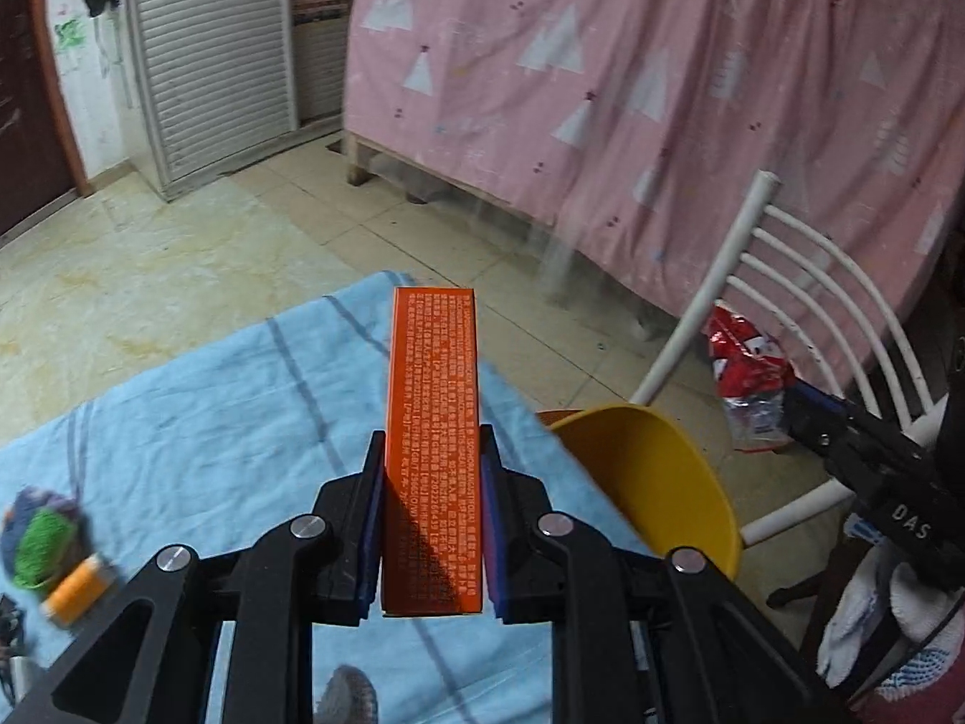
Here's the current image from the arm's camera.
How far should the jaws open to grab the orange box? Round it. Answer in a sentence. It's about 2 cm across.
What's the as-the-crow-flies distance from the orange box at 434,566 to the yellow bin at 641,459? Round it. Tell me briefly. About 41 cm apart.
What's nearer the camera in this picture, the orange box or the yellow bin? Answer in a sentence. Pretty sure it's the orange box.
